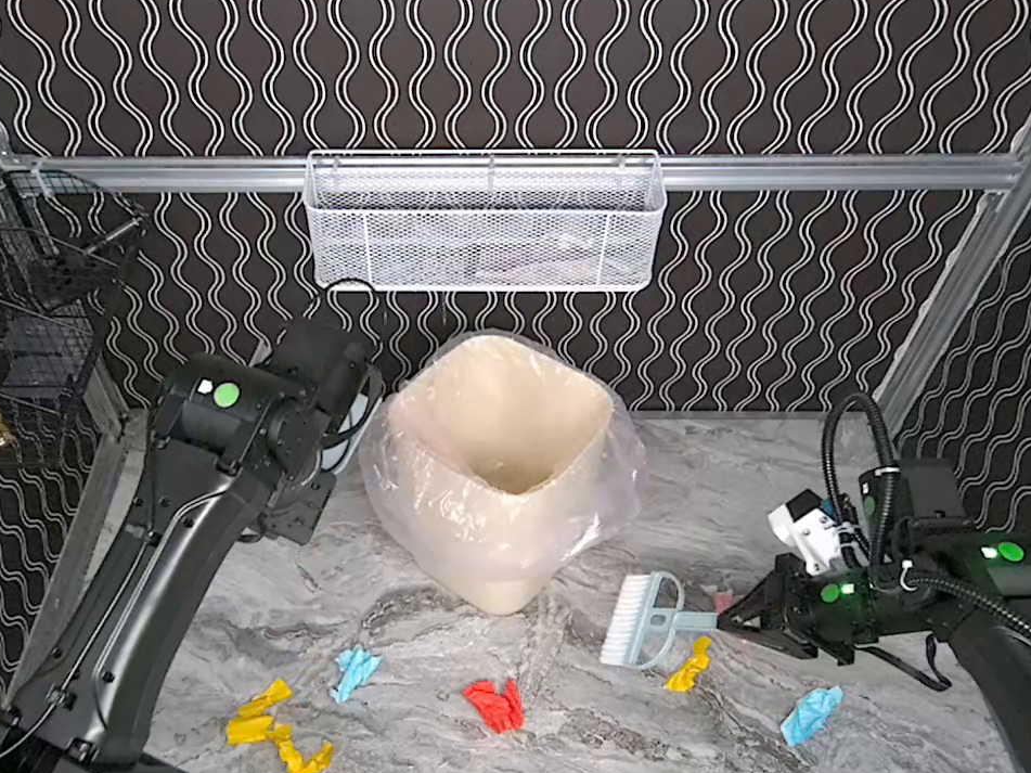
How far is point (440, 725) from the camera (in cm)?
92.4
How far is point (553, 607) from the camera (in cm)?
102.2
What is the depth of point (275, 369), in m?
0.55
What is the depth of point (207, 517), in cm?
46.1
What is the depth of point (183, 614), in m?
0.47
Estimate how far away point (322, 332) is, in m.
0.56
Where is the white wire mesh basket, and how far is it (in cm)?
(528, 222), 104.1 cm
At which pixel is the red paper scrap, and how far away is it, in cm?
(501, 708), 91.3 cm
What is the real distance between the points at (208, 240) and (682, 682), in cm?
81.0
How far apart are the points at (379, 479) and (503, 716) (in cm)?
30.0
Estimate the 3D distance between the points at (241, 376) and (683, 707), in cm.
67.6
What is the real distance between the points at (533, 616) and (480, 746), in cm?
18.1
